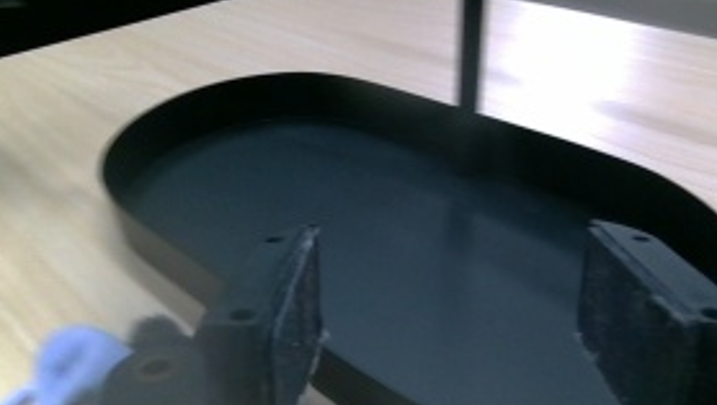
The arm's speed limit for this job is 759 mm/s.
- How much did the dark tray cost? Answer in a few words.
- Can't tell from the photo.
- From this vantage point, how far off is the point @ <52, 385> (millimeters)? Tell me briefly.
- That's 147 millimeters.
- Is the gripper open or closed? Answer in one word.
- Open
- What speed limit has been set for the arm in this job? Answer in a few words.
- 759 mm/s
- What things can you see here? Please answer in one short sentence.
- A dark oval tray with a thin upright post sits on a light wooden surface, with two gripper fingers in front and a blurry blue object at the lower left.
